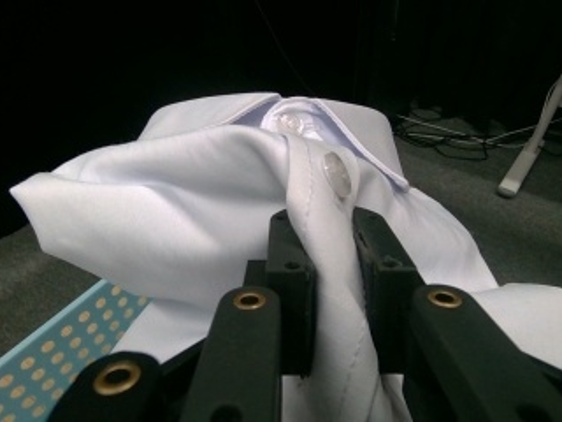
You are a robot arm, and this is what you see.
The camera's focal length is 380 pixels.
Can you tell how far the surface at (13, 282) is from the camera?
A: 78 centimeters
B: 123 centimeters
B
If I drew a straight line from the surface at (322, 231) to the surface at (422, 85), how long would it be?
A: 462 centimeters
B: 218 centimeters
B
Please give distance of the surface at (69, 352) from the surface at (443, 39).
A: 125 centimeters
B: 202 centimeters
B
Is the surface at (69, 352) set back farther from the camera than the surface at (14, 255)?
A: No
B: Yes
A
